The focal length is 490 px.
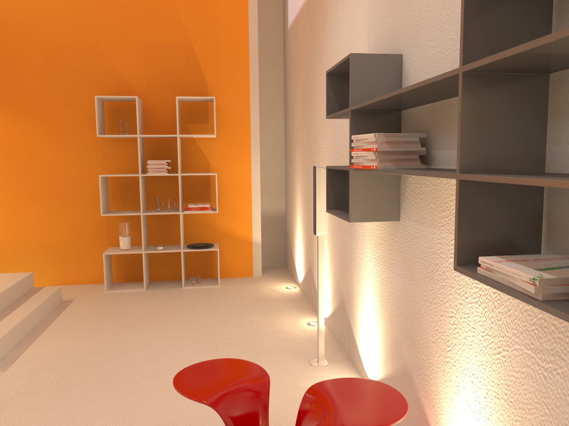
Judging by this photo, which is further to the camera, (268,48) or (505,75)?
(268,48)

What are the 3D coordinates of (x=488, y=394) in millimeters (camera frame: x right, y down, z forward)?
(685, 610, 1658)

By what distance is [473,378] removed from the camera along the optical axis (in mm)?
1747

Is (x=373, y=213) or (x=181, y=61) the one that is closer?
(x=373, y=213)

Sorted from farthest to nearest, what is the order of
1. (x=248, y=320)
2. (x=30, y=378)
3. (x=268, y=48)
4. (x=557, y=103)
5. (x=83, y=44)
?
(x=268, y=48)
(x=83, y=44)
(x=248, y=320)
(x=30, y=378)
(x=557, y=103)

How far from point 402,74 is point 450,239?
87 centimetres

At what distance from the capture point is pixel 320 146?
160 inches

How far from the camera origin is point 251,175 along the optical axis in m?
5.59

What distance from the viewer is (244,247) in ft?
18.6

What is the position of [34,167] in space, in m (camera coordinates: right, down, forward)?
(-2.65, -0.49, 5.24)

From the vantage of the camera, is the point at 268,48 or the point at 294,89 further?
the point at 268,48

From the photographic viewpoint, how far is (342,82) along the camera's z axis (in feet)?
9.03

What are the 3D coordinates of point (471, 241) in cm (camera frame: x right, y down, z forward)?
(51, 8, 133)

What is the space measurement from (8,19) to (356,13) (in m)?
3.93

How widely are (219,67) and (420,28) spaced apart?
3643 millimetres

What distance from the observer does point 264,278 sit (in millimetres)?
5618

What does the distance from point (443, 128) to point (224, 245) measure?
13.1ft

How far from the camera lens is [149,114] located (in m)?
5.35

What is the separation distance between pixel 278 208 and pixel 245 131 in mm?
1141

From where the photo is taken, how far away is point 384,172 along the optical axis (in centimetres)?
186

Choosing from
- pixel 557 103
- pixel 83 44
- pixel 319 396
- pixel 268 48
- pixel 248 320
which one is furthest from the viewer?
pixel 268 48

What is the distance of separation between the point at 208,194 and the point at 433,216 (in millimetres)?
3809

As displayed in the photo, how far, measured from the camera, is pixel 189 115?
5.41m
